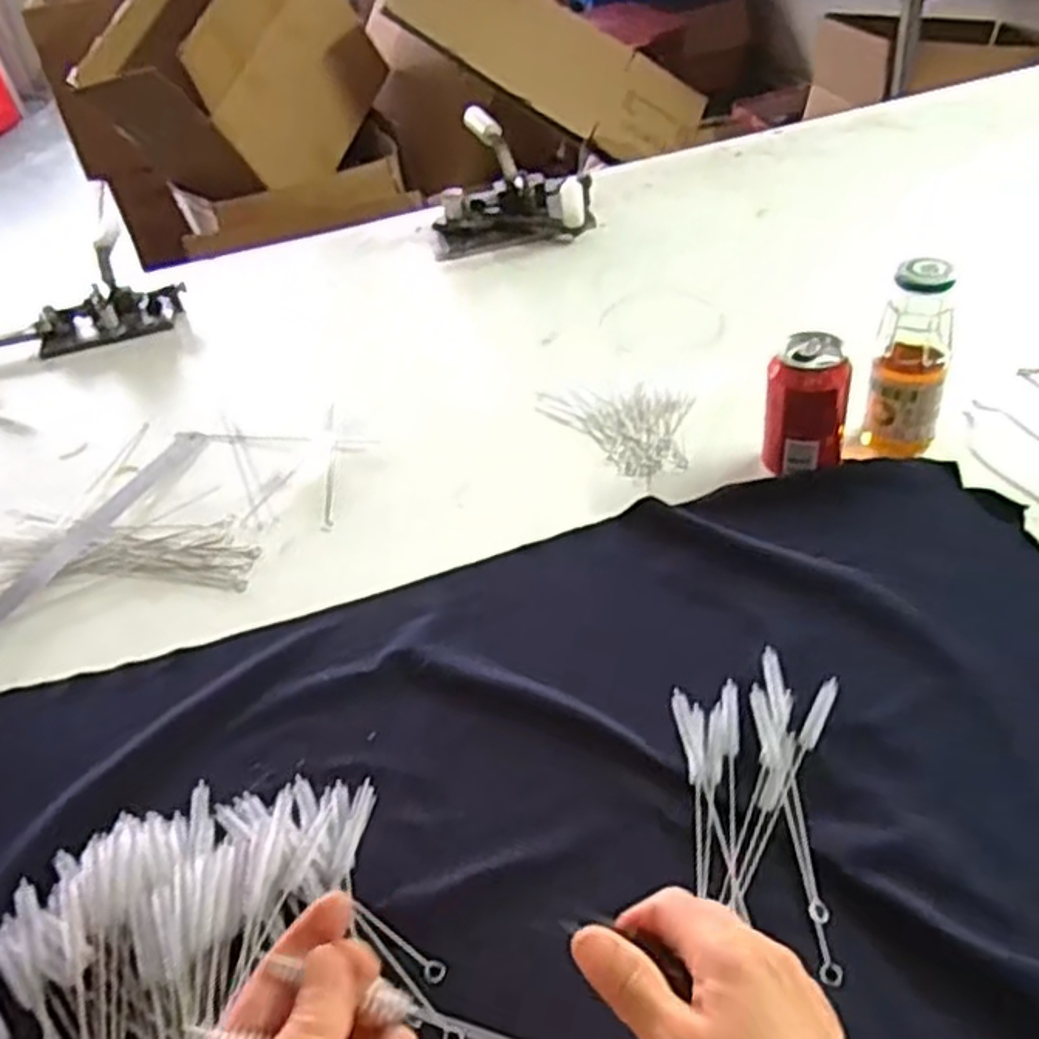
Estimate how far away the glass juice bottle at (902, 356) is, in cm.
73.5
